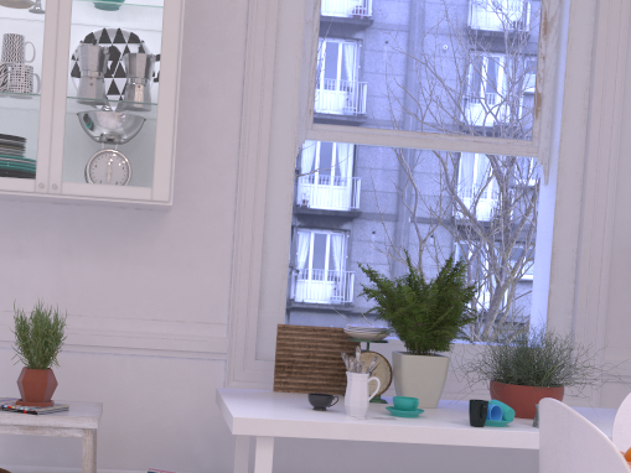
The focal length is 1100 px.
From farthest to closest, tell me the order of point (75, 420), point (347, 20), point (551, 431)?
point (347, 20), point (75, 420), point (551, 431)

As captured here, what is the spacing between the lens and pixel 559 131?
171 inches

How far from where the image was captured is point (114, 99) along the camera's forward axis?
365 centimetres

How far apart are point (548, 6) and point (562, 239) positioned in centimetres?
92

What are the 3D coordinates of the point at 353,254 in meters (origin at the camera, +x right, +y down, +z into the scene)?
(0.26, 0.13, 7.57)

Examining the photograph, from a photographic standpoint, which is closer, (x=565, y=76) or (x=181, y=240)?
(x=181, y=240)

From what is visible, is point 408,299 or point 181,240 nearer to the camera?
point 408,299

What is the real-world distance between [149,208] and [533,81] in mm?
1613

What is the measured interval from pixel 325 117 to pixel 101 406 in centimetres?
143

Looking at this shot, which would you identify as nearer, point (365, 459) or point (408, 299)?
point (408, 299)

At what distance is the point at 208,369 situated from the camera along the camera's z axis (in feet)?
13.3

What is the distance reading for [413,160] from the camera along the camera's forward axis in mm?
7645

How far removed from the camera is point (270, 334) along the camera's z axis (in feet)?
13.6

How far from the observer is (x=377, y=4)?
4.35 meters

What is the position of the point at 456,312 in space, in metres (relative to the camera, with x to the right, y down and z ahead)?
(0.46, 0.25, 3.61)

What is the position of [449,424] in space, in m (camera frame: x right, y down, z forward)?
(0.40, 0.56, 3.25)

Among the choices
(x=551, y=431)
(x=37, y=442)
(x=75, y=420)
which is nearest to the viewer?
(x=551, y=431)

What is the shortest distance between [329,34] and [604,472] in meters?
2.80

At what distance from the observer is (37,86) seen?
3.61m

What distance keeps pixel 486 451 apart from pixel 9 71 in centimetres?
224

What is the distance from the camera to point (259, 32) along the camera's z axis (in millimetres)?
4122

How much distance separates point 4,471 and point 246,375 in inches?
40.6

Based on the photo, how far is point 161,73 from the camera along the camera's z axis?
3675 millimetres
